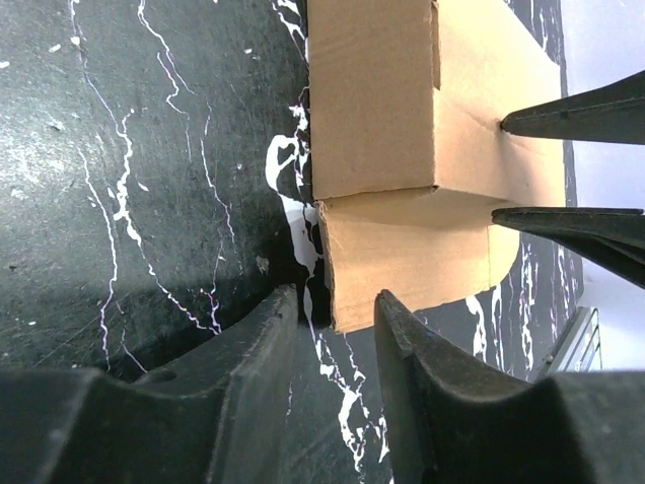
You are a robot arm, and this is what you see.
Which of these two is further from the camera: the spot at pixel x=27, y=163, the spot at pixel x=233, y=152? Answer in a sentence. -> In terms of distance to the camera, between the spot at pixel x=27, y=163 and the spot at pixel x=233, y=152 the larger belongs to the spot at pixel x=233, y=152.
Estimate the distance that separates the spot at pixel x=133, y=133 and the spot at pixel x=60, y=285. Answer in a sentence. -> As the crow flies, the spot at pixel x=133, y=133 to the spot at pixel x=60, y=285 is 0.042 metres.
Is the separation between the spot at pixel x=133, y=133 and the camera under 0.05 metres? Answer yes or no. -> No.
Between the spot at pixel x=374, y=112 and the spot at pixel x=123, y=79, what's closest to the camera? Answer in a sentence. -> Between the spot at pixel x=123, y=79 and the spot at pixel x=374, y=112, the nearer to the camera turns out to be the spot at pixel x=123, y=79.
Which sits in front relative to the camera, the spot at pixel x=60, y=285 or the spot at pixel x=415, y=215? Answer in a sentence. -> Out of the spot at pixel x=60, y=285 and the spot at pixel x=415, y=215, closest to the camera is the spot at pixel x=60, y=285.
